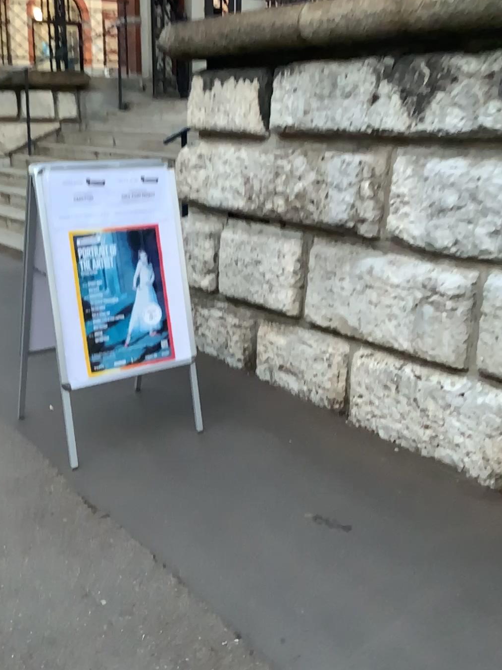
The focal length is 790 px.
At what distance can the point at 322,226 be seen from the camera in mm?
3685

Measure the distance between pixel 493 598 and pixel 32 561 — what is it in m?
1.42

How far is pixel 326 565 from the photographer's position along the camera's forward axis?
2.58m

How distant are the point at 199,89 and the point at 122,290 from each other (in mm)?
1696

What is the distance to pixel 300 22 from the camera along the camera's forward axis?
3480mm

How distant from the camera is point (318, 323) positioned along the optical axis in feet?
12.3

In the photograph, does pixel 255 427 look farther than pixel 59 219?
Yes

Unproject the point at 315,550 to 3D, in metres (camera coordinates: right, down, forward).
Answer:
(0.21, 0.70, 2.66)

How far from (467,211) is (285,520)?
1352 mm

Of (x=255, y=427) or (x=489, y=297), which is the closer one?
(x=489, y=297)

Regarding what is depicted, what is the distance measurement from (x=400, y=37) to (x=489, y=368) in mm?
1367

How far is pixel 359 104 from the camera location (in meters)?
3.42

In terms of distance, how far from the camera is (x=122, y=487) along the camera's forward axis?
299 cm

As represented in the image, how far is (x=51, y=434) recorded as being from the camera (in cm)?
342

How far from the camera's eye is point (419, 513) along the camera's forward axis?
292 cm

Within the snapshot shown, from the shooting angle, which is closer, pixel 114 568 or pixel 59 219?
pixel 114 568

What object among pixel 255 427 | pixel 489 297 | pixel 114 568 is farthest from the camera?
pixel 255 427

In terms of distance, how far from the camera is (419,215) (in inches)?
127

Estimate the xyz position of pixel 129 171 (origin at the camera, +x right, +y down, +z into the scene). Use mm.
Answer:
(-506, -680, 3239)

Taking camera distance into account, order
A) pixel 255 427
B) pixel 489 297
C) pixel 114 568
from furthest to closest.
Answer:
1. pixel 255 427
2. pixel 489 297
3. pixel 114 568

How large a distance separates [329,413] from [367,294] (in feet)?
2.04

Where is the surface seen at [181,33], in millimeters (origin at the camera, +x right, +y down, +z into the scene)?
(-363, -1578, 4044)

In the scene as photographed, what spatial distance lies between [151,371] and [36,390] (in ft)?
2.23
